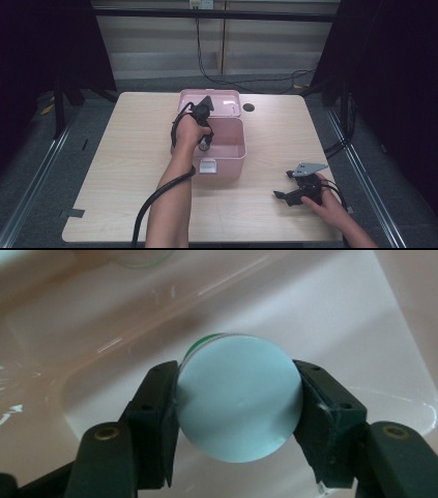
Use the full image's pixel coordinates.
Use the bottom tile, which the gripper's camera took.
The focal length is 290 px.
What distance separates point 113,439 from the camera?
66mm

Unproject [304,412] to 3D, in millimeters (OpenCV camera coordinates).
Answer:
(27, 12, 90)

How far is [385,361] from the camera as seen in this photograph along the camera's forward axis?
0.18m

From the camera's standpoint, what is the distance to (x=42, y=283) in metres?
0.14

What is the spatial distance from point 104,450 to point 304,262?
0.492 feet

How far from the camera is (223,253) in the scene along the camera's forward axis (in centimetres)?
15.5

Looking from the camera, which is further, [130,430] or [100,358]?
[100,358]

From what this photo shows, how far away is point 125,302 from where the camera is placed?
151mm

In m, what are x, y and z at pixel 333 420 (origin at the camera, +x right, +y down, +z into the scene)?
(0.029, 0.012, 0.074)

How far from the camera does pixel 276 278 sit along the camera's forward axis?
16.2 centimetres

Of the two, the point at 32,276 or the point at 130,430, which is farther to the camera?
the point at 32,276

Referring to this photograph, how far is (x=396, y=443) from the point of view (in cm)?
6.6

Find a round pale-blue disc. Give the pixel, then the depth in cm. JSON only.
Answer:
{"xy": [237, 398], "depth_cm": 8.9}

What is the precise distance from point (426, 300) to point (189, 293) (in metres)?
0.14

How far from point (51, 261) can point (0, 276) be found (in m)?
0.03

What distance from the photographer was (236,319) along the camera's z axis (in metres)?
0.16

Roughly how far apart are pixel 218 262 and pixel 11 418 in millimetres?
142

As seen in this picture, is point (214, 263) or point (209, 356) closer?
point (209, 356)
